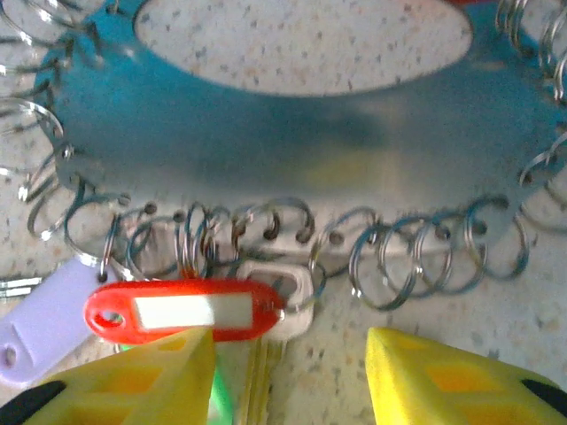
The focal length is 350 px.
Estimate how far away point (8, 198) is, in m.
0.12
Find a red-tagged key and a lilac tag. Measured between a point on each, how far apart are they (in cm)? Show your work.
Red-tagged key: at (186, 312), depth ≈ 8.9 cm
Lilac tag: at (44, 323), depth ≈ 10.5 cm
Difference across the image ≈ 4.9 cm
Depth difference = 10.5 - 8.9 = 1.6 cm
Total distance = sqrt(difference across the image^2 + depth difference^2) = sqrt(4.9^2 + 1.6^2) = 5.2 cm
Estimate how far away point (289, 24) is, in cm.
11.8
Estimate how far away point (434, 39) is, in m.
0.11
